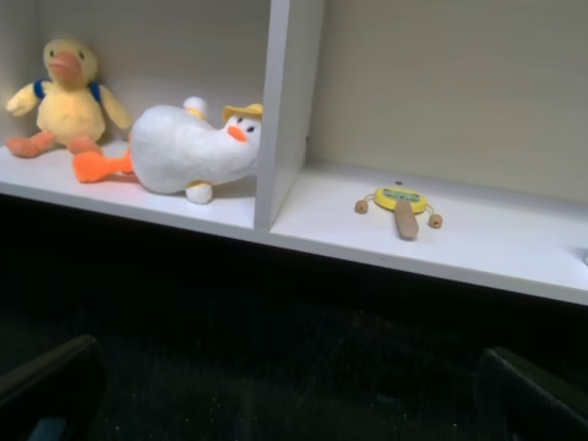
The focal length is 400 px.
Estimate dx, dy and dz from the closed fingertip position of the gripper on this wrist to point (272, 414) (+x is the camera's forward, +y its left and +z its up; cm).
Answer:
(17.6, 1.5, -10.3)

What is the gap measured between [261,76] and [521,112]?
0.28m

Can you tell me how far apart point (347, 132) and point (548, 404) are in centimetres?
42.0

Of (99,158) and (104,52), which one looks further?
(104,52)

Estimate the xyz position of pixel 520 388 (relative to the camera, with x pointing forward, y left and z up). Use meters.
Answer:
(0.082, -0.047, -0.035)

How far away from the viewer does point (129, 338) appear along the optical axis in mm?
322

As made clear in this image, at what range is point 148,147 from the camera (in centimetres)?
33.3

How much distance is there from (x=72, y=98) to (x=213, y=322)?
27.4cm

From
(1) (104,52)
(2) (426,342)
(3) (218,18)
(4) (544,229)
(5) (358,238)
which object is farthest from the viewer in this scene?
(1) (104,52)

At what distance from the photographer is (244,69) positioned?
430 mm

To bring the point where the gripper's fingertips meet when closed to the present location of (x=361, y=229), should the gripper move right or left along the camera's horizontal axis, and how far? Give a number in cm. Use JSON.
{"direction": "right", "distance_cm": 5.7}

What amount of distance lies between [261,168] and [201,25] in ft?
0.71

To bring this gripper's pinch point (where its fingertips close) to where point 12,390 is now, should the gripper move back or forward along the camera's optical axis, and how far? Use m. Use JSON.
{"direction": "back", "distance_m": 0.030}

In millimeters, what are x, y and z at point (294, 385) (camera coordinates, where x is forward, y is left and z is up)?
(300, -1, -124)

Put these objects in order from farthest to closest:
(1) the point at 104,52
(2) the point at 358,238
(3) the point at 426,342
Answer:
(1) the point at 104,52, (3) the point at 426,342, (2) the point at 358,238

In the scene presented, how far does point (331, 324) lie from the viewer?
0.36 m

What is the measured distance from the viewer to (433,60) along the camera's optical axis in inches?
16.55

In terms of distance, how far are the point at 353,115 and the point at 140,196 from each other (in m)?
0.25

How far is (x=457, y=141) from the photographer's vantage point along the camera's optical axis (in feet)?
1.50

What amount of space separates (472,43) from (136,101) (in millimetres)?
370

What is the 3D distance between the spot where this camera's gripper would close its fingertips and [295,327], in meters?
0.26

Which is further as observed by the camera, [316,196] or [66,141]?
[66,141]

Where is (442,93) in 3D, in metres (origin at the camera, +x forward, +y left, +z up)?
(0.434, -0.161, 0.137)

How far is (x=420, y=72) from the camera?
428 millimetres

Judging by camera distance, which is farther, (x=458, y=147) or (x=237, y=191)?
(x=458, y=147)

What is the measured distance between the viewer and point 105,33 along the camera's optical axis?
43.7cm

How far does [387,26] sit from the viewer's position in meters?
0.41
